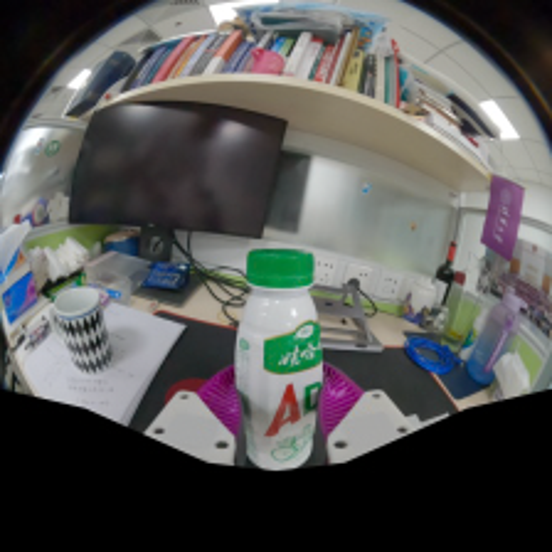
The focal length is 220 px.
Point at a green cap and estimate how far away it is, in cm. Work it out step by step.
Location: (279, 267)
Opposite edges: (247, 268), (314, 268)
Size in the image = 314 − 247 = 67 px
Actual size ≈ 3.2 cm
Distance from the camera = focal length × actual size / size in the image = 220 × 3.2 / 67 = 10.5 cm
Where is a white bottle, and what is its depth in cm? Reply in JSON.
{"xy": [284, 361], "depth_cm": 9.6}
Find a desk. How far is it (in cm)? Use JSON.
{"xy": [370, 375], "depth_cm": 32.5}
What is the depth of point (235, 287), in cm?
60.0
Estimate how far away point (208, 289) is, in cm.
55.6
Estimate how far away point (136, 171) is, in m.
0.38
